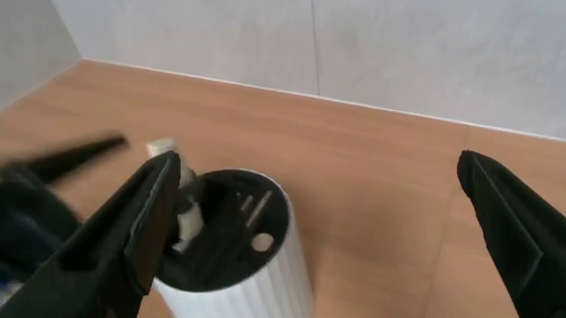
[request] Depth estimate for the counter at column 386, row 193, please. [inches] Answer in JSON.
[reply] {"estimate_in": 22.8}
[request] Which of the holder at column 256, row 295 and point column 385, row 272 is at the front, depth-wise? Answer in JSON.
[reply] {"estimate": "holder at column 256, row 295"}
[request] Tell me the distance from the viewpoint to point column 419, row 57. [inches] Answer in JSON.
[reply] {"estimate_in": 24.6}
[request] Of point column 301, row 227 and point column 97, row 70, which is a longer way from the camera? Answer in JSON.
[reply] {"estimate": "point column 97, row 70"}
[request] Which is more close to camera, point column 557, row 60 or point column 98, row 200? Answer in JSON.
[reply] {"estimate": "point column 557, row 60"}
